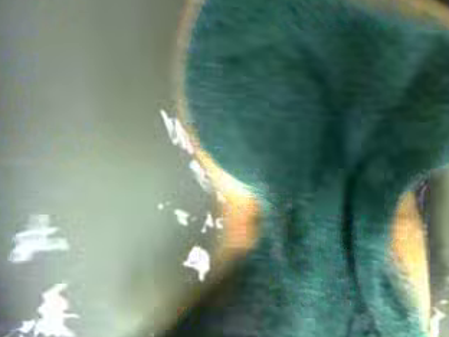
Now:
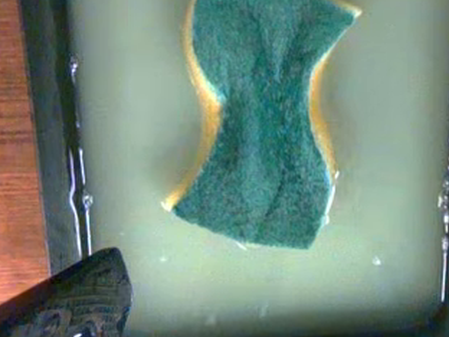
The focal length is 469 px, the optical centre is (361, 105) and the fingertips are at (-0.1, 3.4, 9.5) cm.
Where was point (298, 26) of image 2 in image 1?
[403, 92]
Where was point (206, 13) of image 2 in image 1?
[214, 55]
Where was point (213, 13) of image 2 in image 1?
[229, 57]
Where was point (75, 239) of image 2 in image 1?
out of view
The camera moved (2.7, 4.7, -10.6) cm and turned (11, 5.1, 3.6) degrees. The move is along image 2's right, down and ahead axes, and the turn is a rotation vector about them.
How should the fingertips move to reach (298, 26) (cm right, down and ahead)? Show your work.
In image 1: (403, 92)
Lens distortion: small
Corrected for the turn = (403, 92) rotated by (-11, -5.1, -3.6) degrees = (363, 181)
Shift in y = 181 - 26 = 155 px
Pixels from centre = 181 - 105 = 76 px
Depth = (focal length * move down - pixels from centre * move ahead) / shift = (469 * 4.7 - 76 * (-10.6)) / 155 = (2204.3 - (-805.6)) / 155 = 3009.9 / 155 = 19.4 cm
Right of the camera = (x - centre x) * depth / focal length = (298 - 361) * 19.4 / 469 = -2.6 cm
Down from the camera = (y - centre y) * depth / focal length = (26 - 105) * 19.4 / 469 = -3.3 cm
From the fingertips = (right, down, depth) - fingertips = (-2.6, -3.3, 19.4) - (-0.1, 3.4, 9.5) = (-2.5, -6.7, 9.9) cm
Between the fingers? no
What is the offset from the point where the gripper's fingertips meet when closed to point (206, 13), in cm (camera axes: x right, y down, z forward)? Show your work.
In image 1: (214, 55)
Lens distortion: small
Corrected for the turn = (214, 55) rotated by (-11, -5.1, -3.6) degrees = (167, 156)
Shift in y = 156 - 13 = 143 px
Pixels from centre = 156 - 105 = 51 px
Depth = (focal length * move down - pixels from centre * move ahead) / shift = (469 * 4.7 - 51 * (-10.6)) / 143 = (2204.3 - (-540.6)) / 143 = 2744.9 / 143 = 19.2 cm
Right of the camera = (x - centre x) * depth / focal length = (206 - 361) * 19.2 / 469 = -6.3 cm
Down from the camera = (y - centre y) * depth / focal length = (13 - 105) * 19.2 / 469 = -3.8 cm
From the fingertips = (right, down, depth) - fingertips = (-6.3, -3.8, 19.2) - (-0.1, 3.4, 9.5) = (-6.2, -7.2, 9.7) cm
Between the fingers? no
